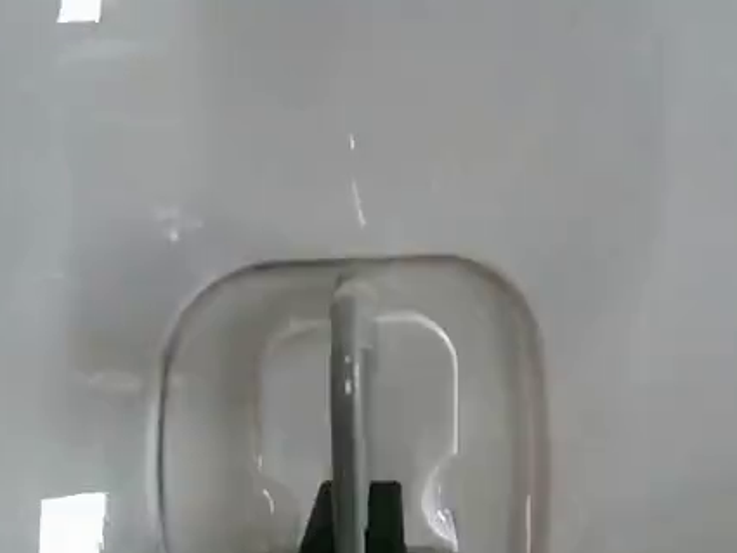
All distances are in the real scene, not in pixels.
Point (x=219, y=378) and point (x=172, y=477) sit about 2.8cm from each other.
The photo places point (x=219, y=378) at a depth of 17.4cm.
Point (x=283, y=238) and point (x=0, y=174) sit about 6.5cm from each other.
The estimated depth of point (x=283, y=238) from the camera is 17.1cm.
